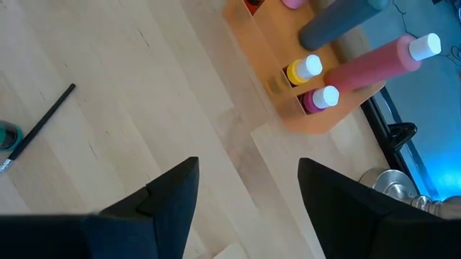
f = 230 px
Placing cropped thumbnails of the teal bottle at 11,135 and the white lid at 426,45 side by side in their original left-to-right order, which would be at the right end, the teal bottle at 11,135 or the white lid?
Answer:
the white lid
If the items were listed from top to bottom as they appear in the image, would the white lid come before the teal bottle at 11,135?
Answer:
yes
If we keep only the pixel columns to the left of the white lid's center, is the teal bottle at 11,135's center kept?
Answer:
yes
If y grows downward from the top of the photo, does the teal bottle at 11,135 have a bigger y than the white lid?
Answer:
yes
